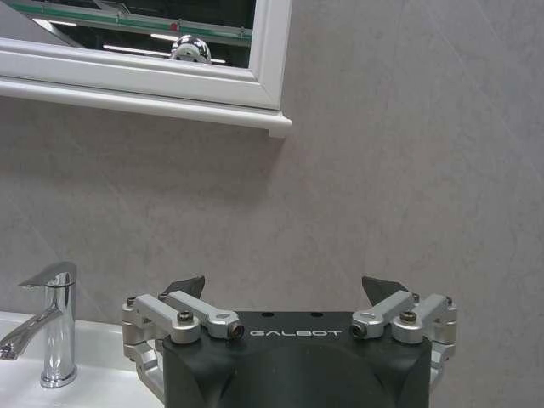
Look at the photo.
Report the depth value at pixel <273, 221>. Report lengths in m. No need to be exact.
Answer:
0.56 metres
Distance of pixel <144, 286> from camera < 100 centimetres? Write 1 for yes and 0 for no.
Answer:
1
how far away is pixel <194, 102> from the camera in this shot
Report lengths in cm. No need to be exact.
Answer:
45 centimetres
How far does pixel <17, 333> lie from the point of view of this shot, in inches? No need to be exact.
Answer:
17 inches
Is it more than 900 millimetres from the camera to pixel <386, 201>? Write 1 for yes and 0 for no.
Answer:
0
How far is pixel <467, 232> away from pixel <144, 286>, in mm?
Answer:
568 millimetres
